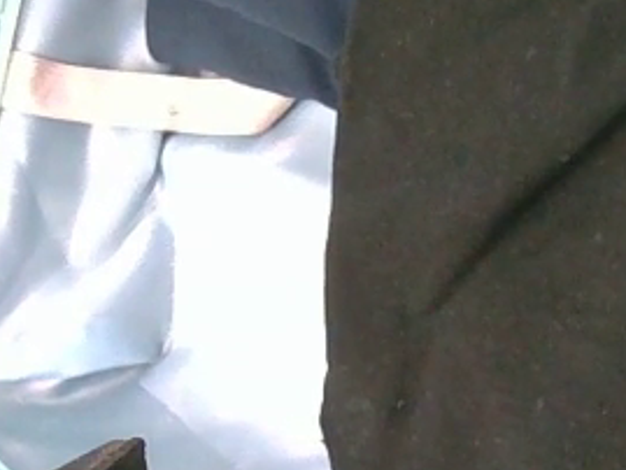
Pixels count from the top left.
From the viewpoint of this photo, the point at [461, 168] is 26.5 centimetres away.
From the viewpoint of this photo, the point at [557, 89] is 24.2 centimetres away.
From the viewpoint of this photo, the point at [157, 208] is 43.9 centimetres away.
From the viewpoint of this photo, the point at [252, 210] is 40.4 centimetres away.
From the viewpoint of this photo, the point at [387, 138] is 28.2 centimetres away.
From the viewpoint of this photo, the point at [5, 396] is 41.0 centimetres away.
